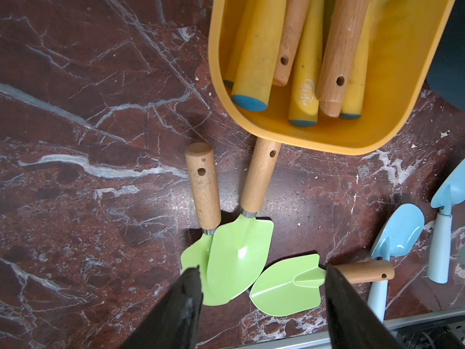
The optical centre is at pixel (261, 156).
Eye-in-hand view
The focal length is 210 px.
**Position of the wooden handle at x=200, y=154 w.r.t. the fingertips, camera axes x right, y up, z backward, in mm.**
(-49, 53, -73)

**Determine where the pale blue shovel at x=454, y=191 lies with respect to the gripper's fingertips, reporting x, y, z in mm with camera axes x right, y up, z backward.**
(279, 5, -214)

